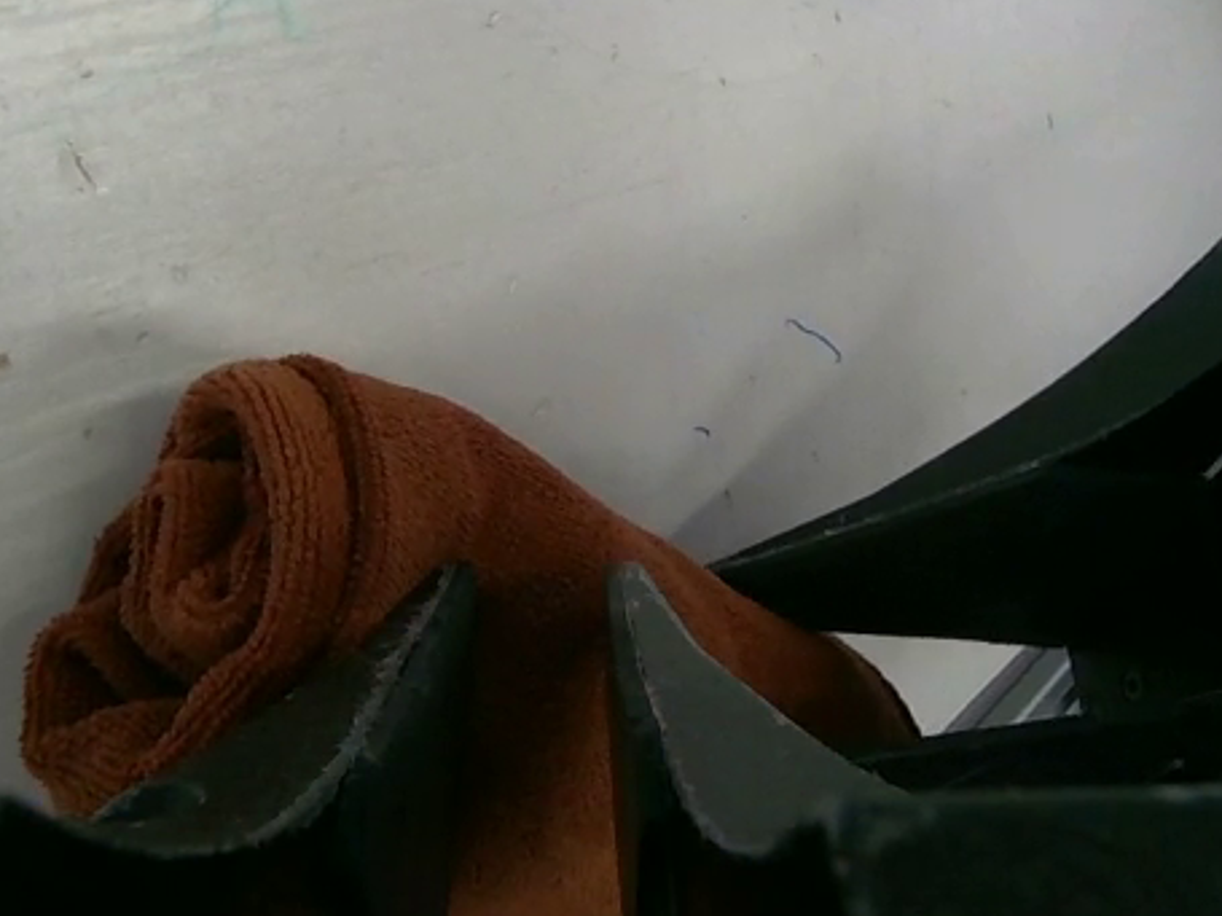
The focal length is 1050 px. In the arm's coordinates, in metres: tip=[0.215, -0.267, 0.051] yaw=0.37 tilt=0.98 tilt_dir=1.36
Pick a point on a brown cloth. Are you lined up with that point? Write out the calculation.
Brown cloth: at (307, 492)
Going straight down, the gripper lands at: (536, 578)
Offset right in the image ≈ -0.034 m
Offset up in the image ≈ 0.015 m
Image right, in the arm's axes = (cos(yaw), sin(yaw)) = (cos(0.37), sin(0.37)) = (0.932, 0.362)
Image up, in the arm's axes = (-sin(yaw), cos(yaw)) = (-0.362, 0.932)
Move = offset right × image right + offset up × image up = -0.034 × (0.932, 0.362) + 0.015 × (-0.362, 0.932) = (-0.037, 0.002) m
Target = tip + move = (0.215, -0.267) + (-0.037, 0.002) = (0.178, -0.265) m
Length of the move = √((-0.037)² + 0.002²) = 0.037 m
Lined up (within 0.02 m)? 0.037 ≥ 0.02, so no
